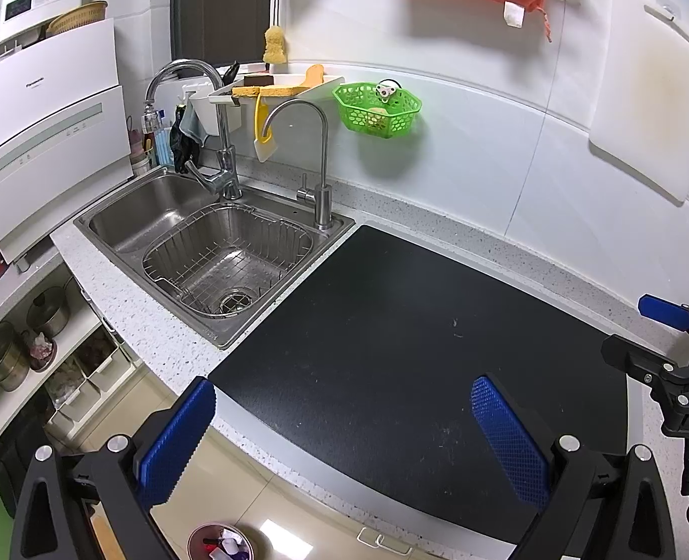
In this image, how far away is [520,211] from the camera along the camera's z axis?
0.516m

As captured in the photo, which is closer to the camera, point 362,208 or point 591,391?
point 591,391

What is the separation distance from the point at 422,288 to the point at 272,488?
0.928 meters

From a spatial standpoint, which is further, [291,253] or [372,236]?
[291,253]

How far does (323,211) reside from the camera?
0.628 metres

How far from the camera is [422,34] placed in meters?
0.409

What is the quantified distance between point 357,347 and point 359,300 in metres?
0.094

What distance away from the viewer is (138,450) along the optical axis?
6.1 cm

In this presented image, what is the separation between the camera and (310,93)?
45.9cm

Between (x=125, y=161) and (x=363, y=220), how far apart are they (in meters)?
0.811

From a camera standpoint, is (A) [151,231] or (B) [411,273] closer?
(B) [411,273]

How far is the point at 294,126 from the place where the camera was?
26.26 inches

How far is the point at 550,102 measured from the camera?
1.203ft

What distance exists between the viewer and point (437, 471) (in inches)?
11.85

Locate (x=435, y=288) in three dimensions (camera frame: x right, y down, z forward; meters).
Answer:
(0.161, 0.014, 0.531)

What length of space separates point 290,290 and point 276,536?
0.923 m

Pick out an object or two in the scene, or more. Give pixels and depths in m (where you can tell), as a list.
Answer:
- black mat (417, 369): 0.409 m
- green basket (377, 111): 0.471 m
- steel sink (211, 248): 0.736 m
- small round bin (221, 552)
- white dishwasher (36, 138)

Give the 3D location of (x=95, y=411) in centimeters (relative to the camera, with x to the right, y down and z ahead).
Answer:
(-110.4, 56.9, 93.8)
